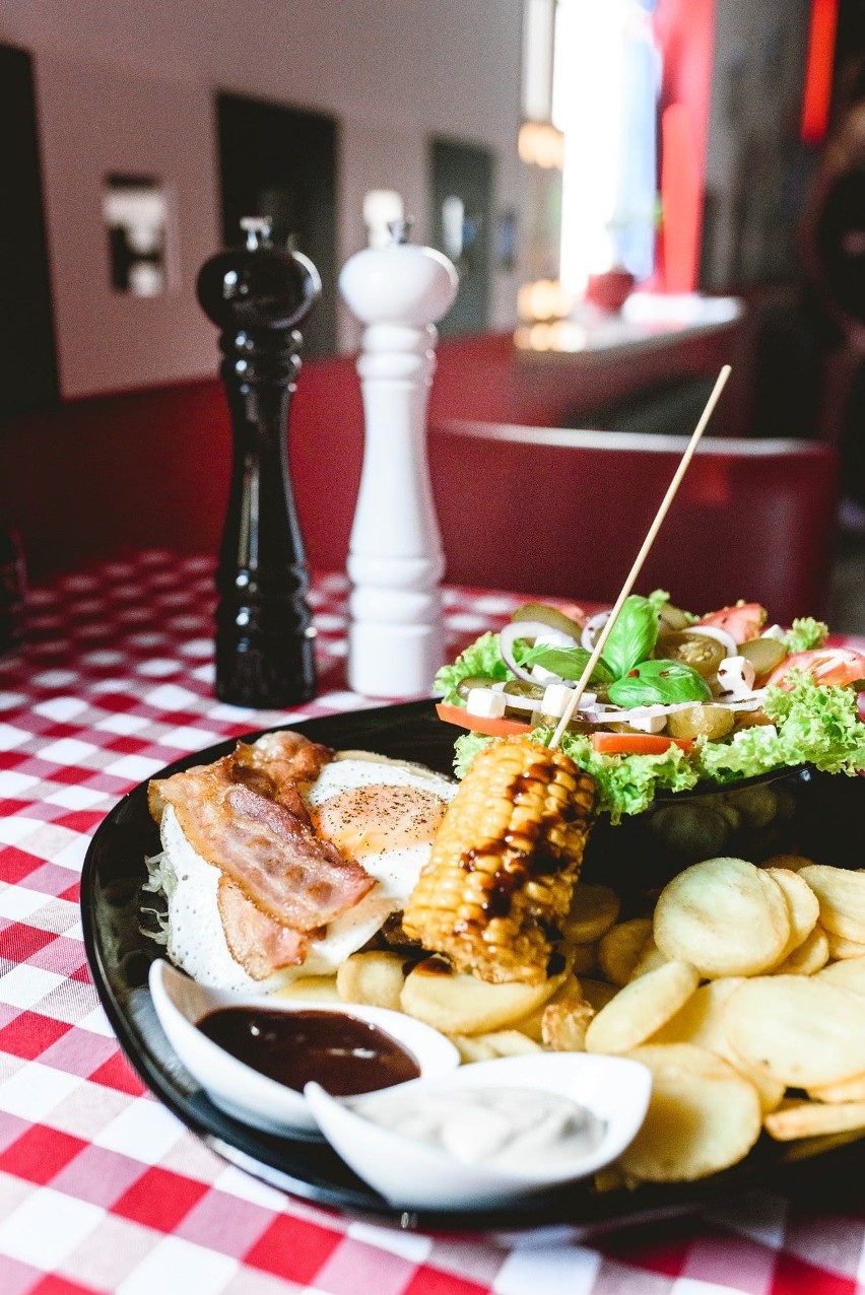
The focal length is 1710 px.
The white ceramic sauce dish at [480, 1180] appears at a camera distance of 42.2 cm.
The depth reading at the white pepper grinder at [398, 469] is 79.8 cm.
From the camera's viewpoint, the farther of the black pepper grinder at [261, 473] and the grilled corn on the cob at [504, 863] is the black pepper grinder.
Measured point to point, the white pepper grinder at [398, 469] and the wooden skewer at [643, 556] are 26.9 cm apart.
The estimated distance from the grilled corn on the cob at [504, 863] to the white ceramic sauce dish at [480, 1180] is 10.8 cm.
